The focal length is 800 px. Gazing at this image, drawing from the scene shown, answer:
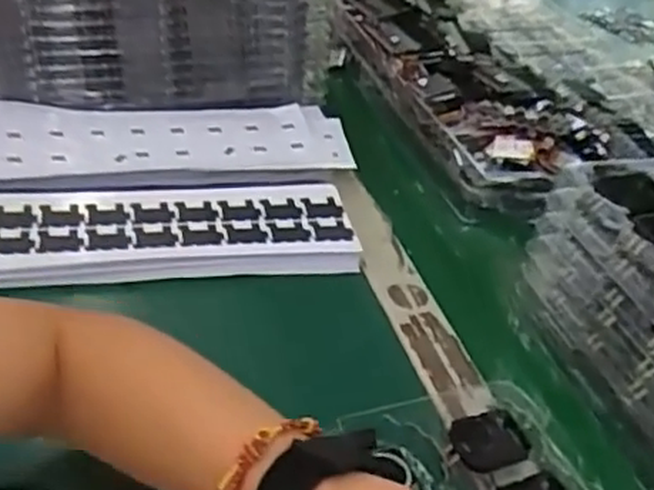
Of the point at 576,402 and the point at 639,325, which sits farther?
the point at 576,402

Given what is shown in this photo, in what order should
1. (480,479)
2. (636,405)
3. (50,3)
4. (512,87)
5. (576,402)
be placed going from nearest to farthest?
(480,479) → (636,405) → (576,402) → (50,3) → (512,87)

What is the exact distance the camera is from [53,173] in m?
0.62

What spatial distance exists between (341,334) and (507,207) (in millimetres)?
211

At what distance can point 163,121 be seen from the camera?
27.30 inches

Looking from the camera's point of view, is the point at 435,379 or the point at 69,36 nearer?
the point at 435,379

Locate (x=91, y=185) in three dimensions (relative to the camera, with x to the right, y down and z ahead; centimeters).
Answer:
(-18.2, -4.6, 61.4)

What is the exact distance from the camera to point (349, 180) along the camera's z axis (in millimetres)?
670

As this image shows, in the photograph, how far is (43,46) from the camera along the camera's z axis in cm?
66.2

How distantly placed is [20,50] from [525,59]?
0.57 m

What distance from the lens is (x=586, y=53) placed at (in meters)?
0.96

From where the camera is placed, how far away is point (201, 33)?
0.69m

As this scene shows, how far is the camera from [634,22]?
3.835ft

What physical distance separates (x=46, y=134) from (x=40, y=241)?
129 millimetres

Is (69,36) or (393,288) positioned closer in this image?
(393,288)

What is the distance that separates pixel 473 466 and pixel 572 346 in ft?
0.46

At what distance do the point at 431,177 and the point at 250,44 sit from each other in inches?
8.32

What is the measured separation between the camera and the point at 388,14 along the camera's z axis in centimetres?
93.7

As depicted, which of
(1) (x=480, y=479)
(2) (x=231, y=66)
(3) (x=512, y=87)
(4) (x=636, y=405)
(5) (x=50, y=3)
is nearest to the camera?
(1) (x=480, y=479)

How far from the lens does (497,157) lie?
723 millimetres

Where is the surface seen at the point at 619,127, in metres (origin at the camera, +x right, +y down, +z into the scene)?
(0.278, -0.112, 0.773)

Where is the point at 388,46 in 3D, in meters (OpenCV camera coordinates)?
(0.066, -0.215, 0.871)

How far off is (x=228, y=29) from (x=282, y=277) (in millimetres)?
256
